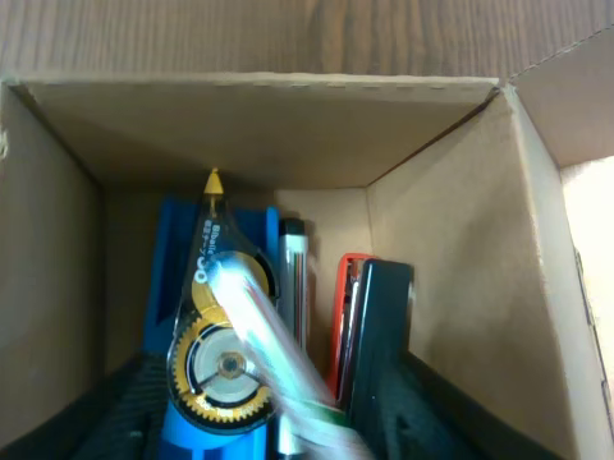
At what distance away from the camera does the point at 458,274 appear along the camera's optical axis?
156mm

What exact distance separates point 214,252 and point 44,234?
0.193ft

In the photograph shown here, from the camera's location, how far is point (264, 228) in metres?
0.186

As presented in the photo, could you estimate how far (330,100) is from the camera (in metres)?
0.120

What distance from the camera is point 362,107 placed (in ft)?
0.416

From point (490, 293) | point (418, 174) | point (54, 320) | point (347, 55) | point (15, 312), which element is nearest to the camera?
point (15, 312)

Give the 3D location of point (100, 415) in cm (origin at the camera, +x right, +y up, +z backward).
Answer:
(-3.2, -2.9, -6.2)

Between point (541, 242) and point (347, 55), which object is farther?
point (347, 55)

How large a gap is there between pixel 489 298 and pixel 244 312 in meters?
0.080

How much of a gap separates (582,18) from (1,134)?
0.340 metres

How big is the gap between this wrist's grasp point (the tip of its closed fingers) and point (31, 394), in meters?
0.064

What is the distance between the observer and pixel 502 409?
138 mm

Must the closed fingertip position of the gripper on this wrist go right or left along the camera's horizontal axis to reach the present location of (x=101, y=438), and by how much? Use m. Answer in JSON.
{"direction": "left", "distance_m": 0.024}

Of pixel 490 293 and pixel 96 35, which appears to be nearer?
pixel 490 293

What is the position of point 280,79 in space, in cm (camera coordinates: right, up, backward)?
(-0.7, 4.0, -10.8)

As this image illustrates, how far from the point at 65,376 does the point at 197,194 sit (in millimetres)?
98

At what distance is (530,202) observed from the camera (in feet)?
0.413

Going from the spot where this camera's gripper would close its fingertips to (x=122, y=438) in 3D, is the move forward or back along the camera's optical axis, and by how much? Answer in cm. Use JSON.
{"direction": "back", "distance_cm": 2.1}

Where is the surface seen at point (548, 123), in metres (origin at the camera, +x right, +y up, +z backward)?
(0.094, 0.042, -0.171)

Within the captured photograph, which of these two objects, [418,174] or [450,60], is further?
[450,60]

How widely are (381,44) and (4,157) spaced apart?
0.211 meters

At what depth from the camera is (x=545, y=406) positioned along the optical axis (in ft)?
0.403

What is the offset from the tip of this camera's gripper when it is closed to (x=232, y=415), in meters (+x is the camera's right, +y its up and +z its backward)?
(-0.019, -0.034, -0.056)

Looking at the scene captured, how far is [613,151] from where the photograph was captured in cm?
21.9

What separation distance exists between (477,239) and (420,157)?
44mm

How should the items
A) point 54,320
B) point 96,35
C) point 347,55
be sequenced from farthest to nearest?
point 347,55, point 96,35, point 54,320

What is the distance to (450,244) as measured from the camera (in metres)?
0.159
